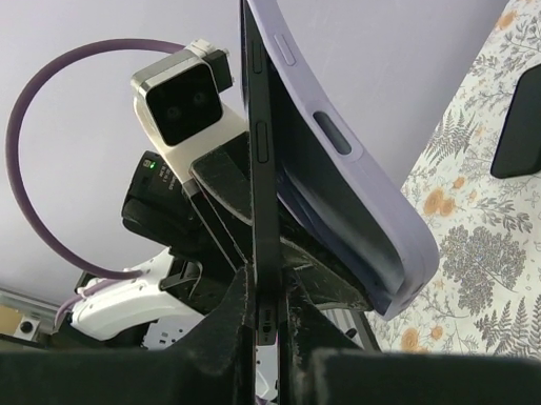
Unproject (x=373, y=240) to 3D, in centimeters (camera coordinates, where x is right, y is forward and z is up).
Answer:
(4.1, 16.5, -1.5)

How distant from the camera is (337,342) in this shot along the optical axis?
0.078 meters

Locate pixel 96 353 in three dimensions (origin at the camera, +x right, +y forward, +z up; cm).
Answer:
(-1.4, 3.3, -1.3)

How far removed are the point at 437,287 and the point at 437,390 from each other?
578 mm

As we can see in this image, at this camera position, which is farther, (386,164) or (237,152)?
(386,164)

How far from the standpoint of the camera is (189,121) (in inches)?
9.84

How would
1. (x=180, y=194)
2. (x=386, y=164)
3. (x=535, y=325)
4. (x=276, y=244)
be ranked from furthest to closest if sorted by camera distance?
(x=386, y=164) → (x=535, y=325) → (x=180, y=194) → (x=276, y=244)

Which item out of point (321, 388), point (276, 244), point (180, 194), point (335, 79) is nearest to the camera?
point (321, 388)

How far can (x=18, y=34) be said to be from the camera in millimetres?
685

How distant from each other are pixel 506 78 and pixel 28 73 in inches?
29.86

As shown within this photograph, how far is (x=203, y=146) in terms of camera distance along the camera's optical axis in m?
0.254

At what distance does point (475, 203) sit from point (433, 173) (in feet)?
0.456

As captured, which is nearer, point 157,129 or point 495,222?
point 157,129

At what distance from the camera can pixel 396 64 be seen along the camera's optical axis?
0.741 m

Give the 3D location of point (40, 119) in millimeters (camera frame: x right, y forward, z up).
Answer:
(-406, 731, 146)

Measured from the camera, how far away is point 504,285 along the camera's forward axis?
45.1cm

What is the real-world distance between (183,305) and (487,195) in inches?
16.11

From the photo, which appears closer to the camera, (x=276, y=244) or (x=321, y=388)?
(x=321, y=388)

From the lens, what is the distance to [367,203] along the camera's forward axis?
131 millimetres

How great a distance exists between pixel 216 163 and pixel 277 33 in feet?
0.284

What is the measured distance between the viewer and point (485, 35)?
2.389ft

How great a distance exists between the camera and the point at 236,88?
0.705 metres

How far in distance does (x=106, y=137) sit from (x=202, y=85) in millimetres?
569
